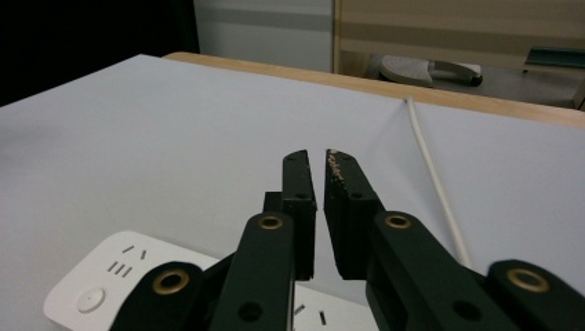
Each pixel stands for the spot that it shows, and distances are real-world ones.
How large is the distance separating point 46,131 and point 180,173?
0.808 ft

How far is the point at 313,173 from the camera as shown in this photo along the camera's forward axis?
0.986 ft

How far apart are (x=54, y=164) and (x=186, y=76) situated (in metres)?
0.268

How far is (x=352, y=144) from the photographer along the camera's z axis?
0.338m

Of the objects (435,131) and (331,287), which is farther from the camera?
(435,131)

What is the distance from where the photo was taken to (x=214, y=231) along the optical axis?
0.251 m

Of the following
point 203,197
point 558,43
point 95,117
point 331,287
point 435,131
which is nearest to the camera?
point 331,287

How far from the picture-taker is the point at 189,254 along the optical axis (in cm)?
19.6

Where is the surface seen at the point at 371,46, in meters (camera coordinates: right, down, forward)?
(0.354, -0.528, 1.311)

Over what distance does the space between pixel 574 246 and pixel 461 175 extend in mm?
94

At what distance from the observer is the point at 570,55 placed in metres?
1.005

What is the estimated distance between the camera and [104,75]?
579mm

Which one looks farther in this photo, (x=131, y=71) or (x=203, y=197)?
(x=131, y=71)

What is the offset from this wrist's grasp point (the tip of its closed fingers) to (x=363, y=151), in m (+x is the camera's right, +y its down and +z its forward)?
(0.070, -0.025, 0.213)

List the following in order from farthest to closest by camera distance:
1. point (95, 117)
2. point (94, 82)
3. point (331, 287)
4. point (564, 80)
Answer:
point (564, 80)
point (94, 82)
point (95, 117)
point (331, 287)

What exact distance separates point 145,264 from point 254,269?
167 millimetres

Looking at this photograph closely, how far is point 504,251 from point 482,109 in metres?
0.258

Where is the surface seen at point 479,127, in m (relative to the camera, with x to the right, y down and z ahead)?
(0.219, -0.045, 0.346)

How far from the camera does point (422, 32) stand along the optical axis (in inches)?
46.62

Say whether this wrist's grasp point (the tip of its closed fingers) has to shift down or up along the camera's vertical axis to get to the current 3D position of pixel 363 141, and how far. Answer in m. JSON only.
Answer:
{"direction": "up", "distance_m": 0.036}

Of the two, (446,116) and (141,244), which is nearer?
(141,244)

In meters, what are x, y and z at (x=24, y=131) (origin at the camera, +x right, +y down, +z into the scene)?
(-0.372, -0.048, 0.414)

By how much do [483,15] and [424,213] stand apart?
3.780ft

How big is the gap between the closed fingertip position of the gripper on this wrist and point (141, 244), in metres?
0.154

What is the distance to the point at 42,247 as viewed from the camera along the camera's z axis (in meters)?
0.249

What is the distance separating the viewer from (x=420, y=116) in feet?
1.232

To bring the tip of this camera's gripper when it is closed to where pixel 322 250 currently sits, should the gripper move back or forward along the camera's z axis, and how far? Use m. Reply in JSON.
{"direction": "forward", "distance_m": 0.117}
